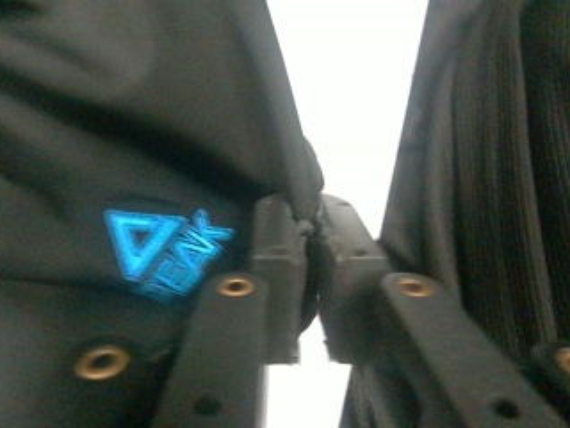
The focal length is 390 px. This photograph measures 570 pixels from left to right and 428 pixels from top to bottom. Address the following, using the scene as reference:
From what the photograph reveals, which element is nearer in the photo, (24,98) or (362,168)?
(24,98)

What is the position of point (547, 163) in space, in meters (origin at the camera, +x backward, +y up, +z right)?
(-0.169, 0.022, 0.111)

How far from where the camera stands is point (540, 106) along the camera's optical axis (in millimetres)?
176

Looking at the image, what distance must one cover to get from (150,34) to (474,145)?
0.486ft

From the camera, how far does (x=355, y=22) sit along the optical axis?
179 mm

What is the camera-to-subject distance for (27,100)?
0.391ft

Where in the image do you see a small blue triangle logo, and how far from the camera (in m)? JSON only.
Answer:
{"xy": [159, 248], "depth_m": 0.117}

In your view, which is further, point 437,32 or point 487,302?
point 437,32

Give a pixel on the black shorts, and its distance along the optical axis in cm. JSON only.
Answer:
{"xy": [48, 134], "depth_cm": 11.8}

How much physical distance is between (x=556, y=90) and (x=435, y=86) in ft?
0.17

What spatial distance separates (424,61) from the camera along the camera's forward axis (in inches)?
7.99

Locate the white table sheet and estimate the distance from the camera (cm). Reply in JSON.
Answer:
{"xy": [351, 81], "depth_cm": 16.9}

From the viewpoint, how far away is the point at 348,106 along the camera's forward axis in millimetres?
165

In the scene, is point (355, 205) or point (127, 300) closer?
point (127, 300)

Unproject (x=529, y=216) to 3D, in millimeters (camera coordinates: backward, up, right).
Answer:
(-166, -1, 102)

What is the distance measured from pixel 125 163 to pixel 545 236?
0.549ft

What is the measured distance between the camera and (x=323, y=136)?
15.9cm

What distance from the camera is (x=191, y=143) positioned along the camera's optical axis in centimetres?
12.8

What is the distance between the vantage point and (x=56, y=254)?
0.372 feet

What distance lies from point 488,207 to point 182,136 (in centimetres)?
13.5
